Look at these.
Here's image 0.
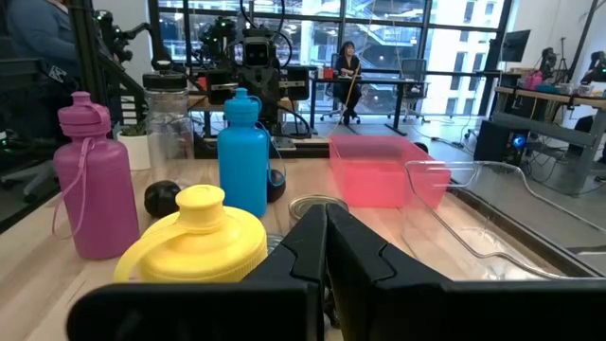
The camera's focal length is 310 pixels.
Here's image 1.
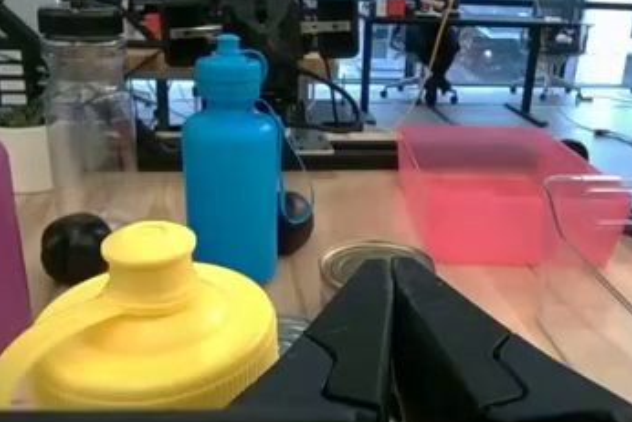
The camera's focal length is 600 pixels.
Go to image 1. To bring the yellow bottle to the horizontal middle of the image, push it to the right.
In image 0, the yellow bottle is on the left.
